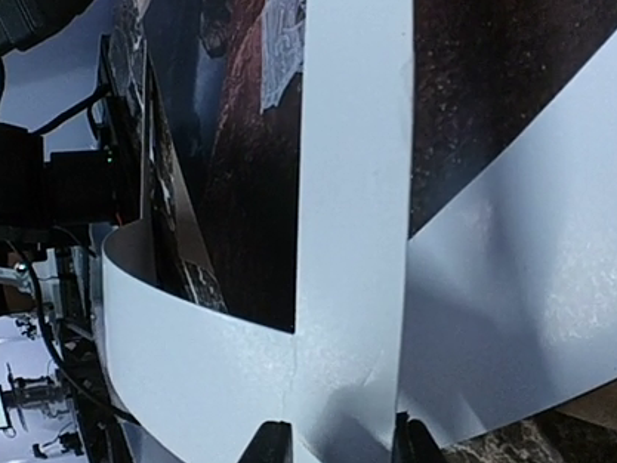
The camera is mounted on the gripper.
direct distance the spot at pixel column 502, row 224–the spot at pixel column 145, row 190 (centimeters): 29.8
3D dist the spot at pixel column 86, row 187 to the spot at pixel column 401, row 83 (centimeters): 35.8
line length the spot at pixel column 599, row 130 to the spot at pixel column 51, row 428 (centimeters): 367.9
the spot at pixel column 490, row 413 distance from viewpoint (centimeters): 10.1
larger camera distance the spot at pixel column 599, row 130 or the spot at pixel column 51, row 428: spot at pixel column 51, row 428
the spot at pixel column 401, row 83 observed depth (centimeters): 8.1
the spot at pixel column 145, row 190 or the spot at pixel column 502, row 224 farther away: spot at pixel column 145, row 190
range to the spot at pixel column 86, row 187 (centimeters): 38.2
